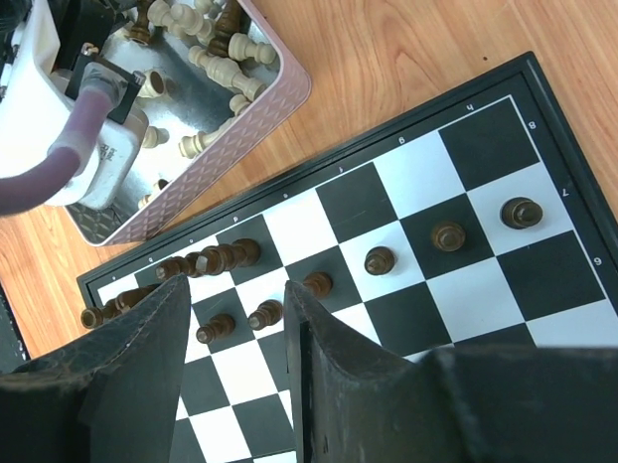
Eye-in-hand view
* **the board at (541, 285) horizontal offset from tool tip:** right: 5.8in
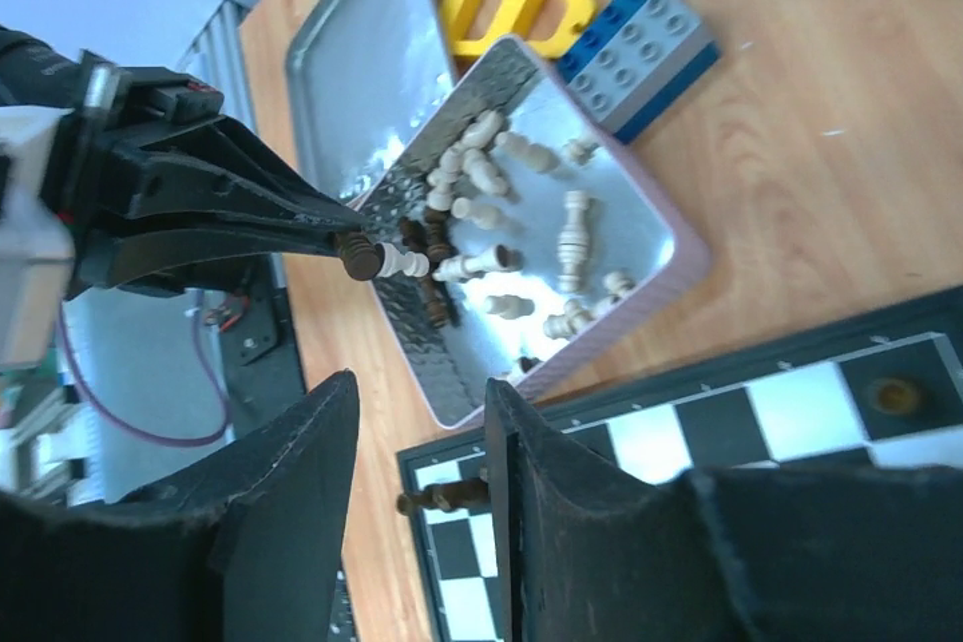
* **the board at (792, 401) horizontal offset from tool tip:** right: 6.3in
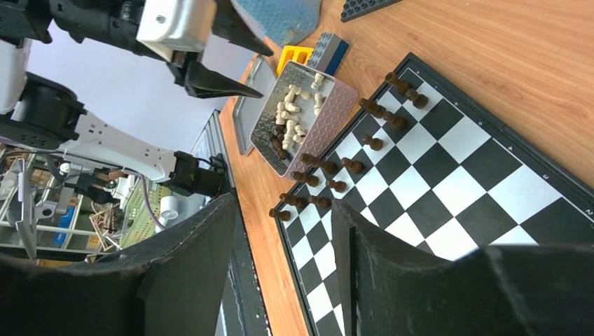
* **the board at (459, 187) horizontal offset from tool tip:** right: 6.3in
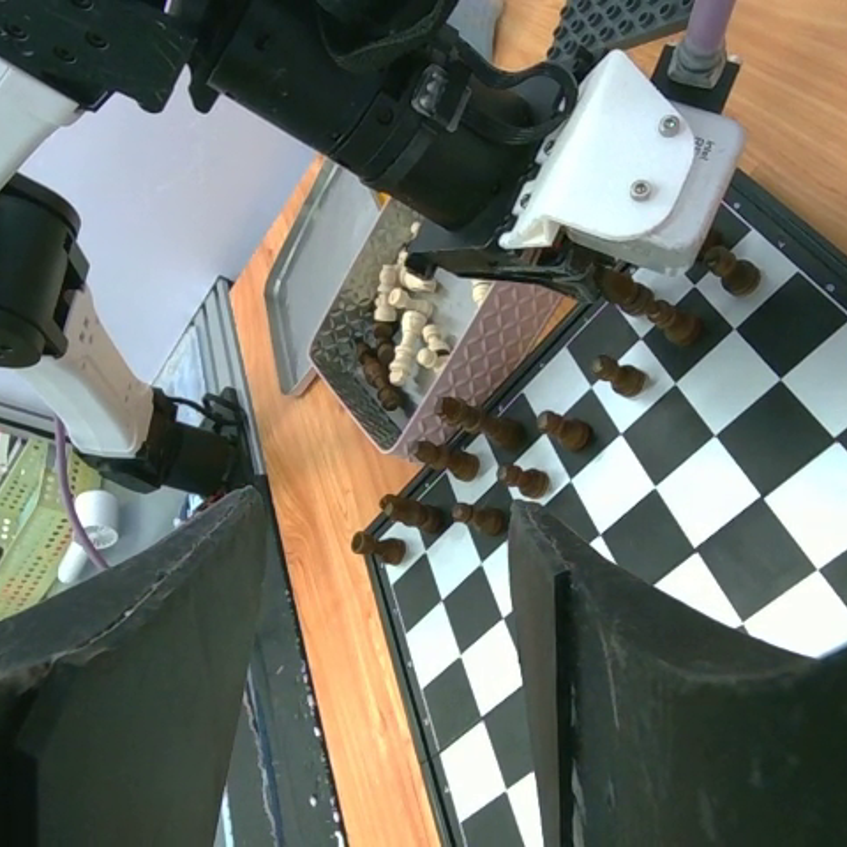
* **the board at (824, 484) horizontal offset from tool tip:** right: 6.4in
